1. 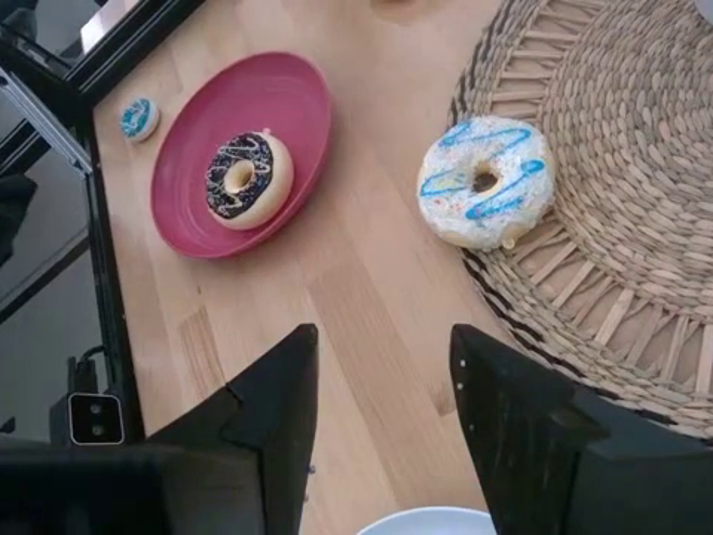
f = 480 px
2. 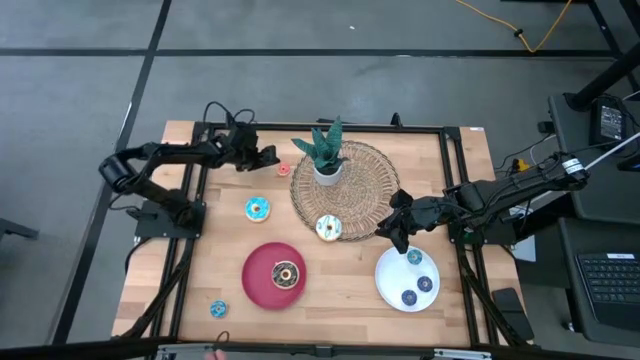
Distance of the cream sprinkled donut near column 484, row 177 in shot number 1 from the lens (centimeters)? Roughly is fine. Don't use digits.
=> thirty centimetres
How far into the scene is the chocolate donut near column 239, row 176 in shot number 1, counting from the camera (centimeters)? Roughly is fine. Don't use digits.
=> forty centimetres
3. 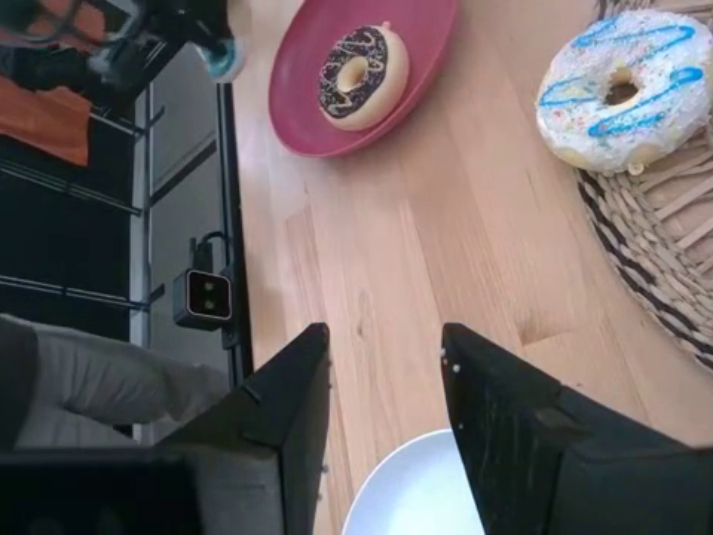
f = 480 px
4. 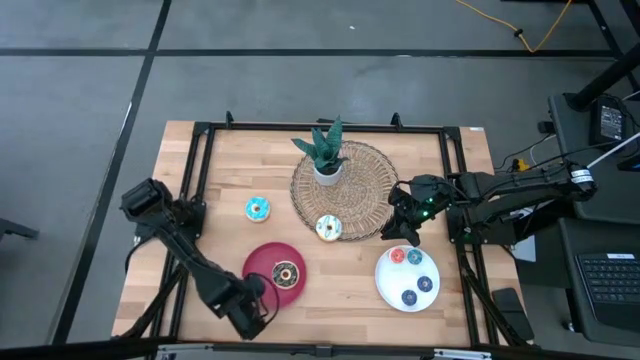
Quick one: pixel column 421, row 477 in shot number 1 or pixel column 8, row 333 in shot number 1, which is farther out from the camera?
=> pixel column 8, row 333 in shot number 1
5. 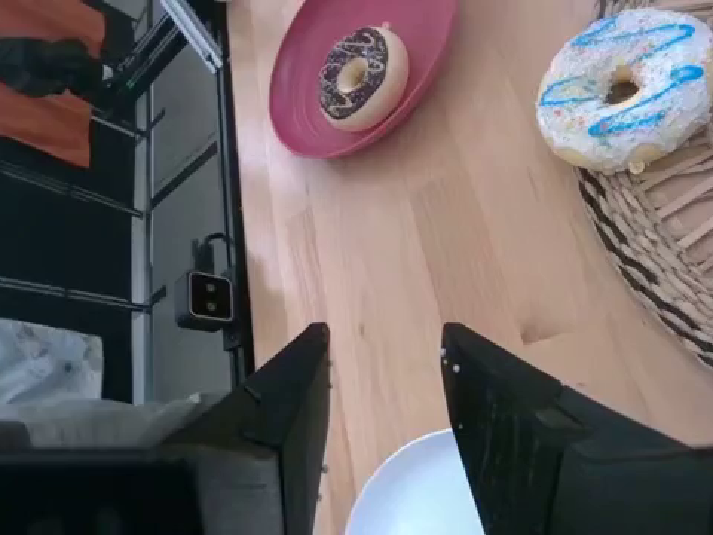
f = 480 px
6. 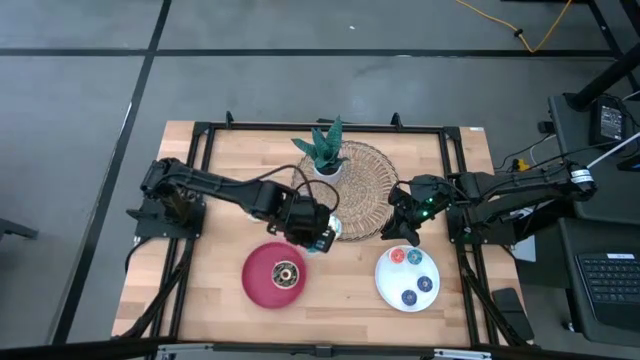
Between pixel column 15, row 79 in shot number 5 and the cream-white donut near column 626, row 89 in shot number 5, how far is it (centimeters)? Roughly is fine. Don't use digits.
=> seventy-four centimetres
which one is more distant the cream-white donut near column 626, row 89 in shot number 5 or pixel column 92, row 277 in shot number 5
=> pixel column 92, row 277 in shot number 5
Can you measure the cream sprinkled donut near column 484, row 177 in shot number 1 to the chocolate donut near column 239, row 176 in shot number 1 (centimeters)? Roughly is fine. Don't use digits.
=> twenty-one centimetres
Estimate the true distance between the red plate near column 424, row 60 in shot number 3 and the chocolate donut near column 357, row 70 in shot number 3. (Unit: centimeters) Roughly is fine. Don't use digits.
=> five centimetres
